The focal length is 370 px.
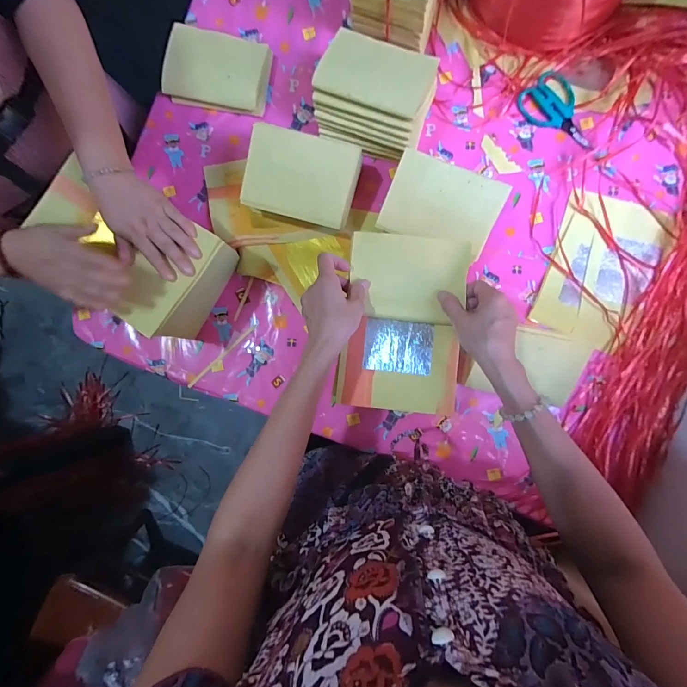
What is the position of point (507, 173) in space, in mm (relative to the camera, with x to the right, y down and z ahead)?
(280, -291, 628)

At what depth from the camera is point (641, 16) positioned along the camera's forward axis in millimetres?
599

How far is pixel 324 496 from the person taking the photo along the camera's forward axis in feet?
1.550

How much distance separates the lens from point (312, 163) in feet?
1.864

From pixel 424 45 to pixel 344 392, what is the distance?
1.915 feet

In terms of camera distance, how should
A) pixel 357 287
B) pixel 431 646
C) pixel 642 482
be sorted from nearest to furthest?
pixel 431 646, pixel 357 287, pixel 642 482

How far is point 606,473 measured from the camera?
0.578 m

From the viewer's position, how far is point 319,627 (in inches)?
8.50

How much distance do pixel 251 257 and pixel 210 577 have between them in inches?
18.11

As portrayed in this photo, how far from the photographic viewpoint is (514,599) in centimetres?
23.0

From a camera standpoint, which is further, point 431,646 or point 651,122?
point 651,122

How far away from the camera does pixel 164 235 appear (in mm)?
481

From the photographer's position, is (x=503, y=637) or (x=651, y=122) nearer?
(x=503, y=637)

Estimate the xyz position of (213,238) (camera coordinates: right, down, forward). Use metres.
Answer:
(-0.175, -0.141, 0.494)

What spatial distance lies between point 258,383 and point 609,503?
0.494 meters

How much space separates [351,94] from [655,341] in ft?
1.995

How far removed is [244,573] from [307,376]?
0.189 metres

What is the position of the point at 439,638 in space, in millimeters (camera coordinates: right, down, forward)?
(54, 167, 210)

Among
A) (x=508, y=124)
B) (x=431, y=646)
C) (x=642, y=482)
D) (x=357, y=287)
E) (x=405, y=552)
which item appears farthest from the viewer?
(x=508, y=124)

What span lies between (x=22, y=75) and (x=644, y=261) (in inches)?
37.17

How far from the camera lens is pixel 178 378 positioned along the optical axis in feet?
2.083

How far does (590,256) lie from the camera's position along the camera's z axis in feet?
2.019

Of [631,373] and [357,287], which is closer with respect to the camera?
[357,287]
